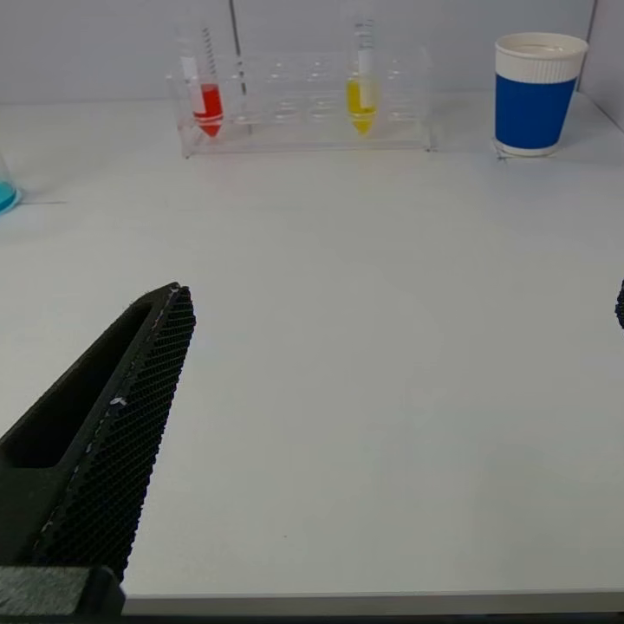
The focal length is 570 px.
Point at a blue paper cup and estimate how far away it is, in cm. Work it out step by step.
Position in the image: (541, 57)
Endpoints: (496, 94), (571, 94)
Size in the image = 571 - 496 = 75 px
Real size ≈ 6.3 cm
Distance from the camera = focal length × real size / size in the image = 570 × 6.3 / 75 = 47.9 cm
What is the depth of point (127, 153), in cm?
54.4
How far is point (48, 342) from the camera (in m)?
0.327
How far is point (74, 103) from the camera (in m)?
0.673
